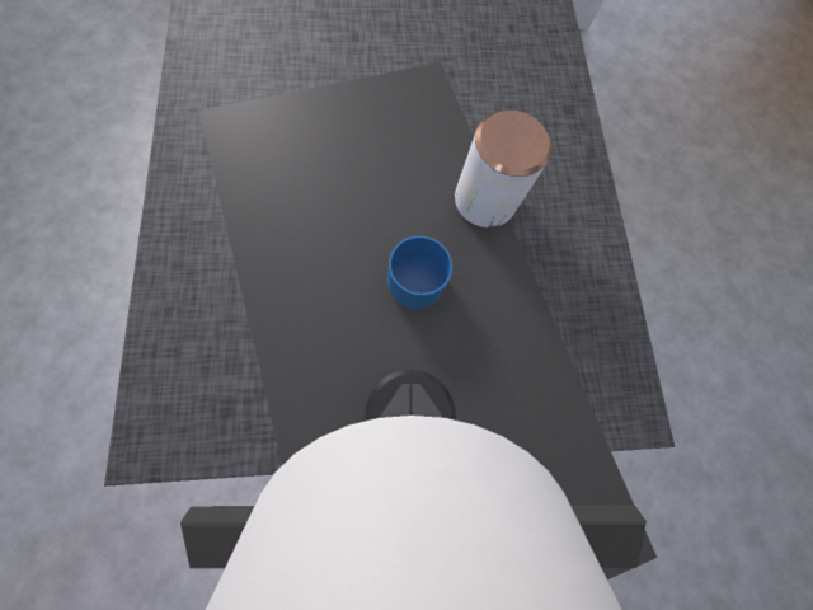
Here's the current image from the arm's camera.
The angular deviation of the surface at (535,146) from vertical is 90 degrees.
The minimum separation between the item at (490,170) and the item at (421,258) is 6.4 centimetres.
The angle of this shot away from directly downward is 17 degrees.
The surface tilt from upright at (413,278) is 90 degrees.
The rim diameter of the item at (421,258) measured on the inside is 6.0 centimetres.
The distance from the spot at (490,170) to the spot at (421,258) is 12.2 centimetres.
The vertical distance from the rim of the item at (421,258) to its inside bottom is 4.3 centimetres.
